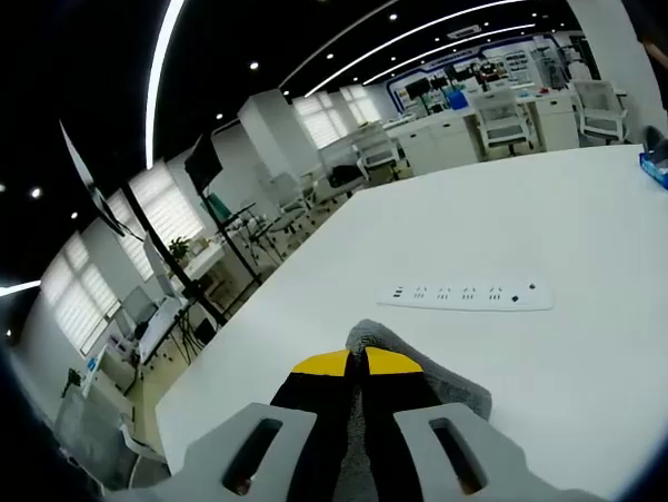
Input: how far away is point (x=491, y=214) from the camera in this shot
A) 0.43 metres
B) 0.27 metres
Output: A
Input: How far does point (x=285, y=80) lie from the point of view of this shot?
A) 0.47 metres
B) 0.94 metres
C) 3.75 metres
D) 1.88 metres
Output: C
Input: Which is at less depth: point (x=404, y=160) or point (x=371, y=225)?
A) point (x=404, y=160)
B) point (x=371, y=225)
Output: B
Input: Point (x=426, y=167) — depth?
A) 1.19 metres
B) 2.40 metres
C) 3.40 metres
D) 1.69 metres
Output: B
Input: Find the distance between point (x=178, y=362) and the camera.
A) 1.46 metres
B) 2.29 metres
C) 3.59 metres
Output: B
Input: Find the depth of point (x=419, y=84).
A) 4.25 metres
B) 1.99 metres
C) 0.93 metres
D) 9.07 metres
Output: A
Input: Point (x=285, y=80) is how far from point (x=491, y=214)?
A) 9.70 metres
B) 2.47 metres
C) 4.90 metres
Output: C
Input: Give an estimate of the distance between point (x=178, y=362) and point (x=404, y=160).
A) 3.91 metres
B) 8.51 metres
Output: A
